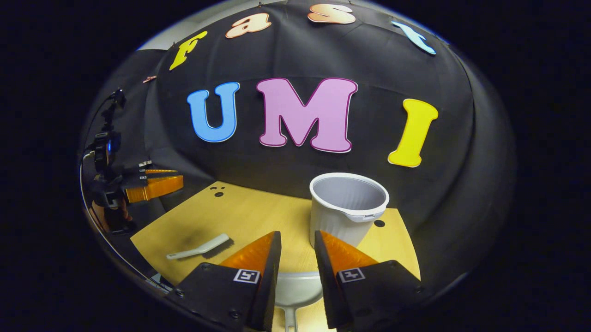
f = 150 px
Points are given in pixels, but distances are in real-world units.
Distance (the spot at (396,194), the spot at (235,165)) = 789 millimetres
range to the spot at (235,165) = 701 millimetres
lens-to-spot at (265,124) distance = 534 millimetres
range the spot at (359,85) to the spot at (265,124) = 376 millimetres
